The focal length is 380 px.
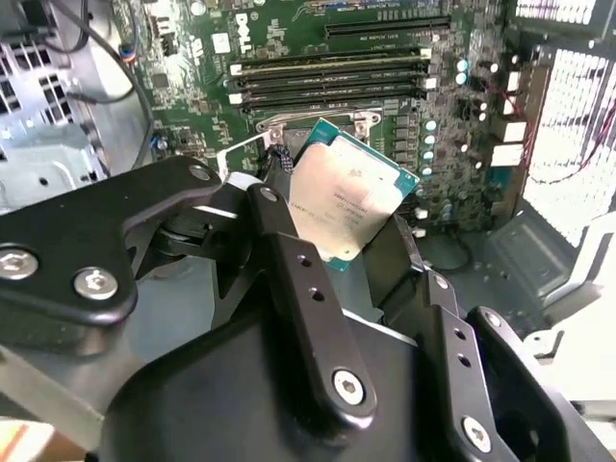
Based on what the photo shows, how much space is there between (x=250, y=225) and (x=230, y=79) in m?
0.217

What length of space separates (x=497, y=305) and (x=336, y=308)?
251 millimetres

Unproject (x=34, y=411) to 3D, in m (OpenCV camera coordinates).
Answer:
(-0.045, 0.030, 0.062)

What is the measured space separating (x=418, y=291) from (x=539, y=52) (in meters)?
0.238

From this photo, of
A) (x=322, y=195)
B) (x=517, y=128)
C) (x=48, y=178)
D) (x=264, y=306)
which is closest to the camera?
(x=264, y=306)

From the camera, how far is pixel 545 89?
0.880 ft

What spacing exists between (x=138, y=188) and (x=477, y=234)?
34.7cm

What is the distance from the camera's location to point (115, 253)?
7.0cm

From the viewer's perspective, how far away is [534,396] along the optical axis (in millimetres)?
93

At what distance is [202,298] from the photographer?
1.067ft

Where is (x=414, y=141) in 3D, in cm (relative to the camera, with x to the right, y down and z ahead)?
(9.2, -7.4, 32.5)

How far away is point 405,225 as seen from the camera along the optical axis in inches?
6.14

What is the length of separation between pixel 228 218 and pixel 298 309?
0.140 feet

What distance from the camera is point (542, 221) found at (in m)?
0.282

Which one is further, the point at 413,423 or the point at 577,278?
the point at 577,278

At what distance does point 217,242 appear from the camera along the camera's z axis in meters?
0.111

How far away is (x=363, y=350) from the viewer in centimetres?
8.4

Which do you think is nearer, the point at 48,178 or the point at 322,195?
the point at 322,195

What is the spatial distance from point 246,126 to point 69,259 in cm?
27.1

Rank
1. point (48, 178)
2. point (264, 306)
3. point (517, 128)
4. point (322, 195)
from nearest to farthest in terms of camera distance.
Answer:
1. point (264, 306)
2. point (322, 195)
3. point (48, 178)
4. point (517, 128)

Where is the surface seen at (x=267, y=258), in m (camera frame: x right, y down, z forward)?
(-0.009, 0.007, 0.091)

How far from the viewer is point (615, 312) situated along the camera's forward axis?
22.8 cm

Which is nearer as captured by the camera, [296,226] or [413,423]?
[413,423]
